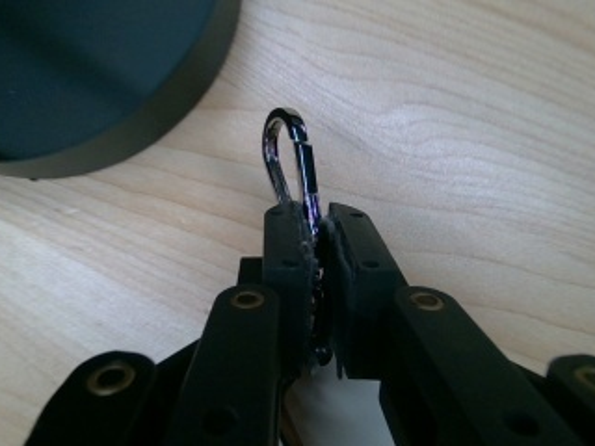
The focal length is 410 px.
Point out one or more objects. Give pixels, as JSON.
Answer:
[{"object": "silver carabiner clip", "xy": [292, 155]}]

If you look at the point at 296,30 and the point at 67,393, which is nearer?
the point at 67,393

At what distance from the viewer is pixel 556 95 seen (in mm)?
154

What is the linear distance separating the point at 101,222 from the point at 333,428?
0.374 ft

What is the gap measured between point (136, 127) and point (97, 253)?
5.2 centimetres

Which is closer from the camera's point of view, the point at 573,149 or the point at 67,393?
the point at 67,393

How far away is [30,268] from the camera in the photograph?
0.147m

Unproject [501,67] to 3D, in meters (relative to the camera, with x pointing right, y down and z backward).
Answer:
(0.076, -0.058, -0.154)

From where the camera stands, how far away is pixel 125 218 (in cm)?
14.9

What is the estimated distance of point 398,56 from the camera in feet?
0.506

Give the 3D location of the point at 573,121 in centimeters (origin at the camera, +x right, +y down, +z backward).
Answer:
(10.2, -3.8, -15.3)

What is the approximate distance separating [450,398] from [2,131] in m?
0.174

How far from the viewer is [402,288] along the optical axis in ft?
0.257

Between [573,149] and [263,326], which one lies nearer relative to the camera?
[263,326]

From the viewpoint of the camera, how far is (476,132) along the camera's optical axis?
153mm

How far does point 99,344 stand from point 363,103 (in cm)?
13.3

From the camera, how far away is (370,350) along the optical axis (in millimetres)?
81

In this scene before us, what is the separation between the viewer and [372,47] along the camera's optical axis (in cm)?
15.4
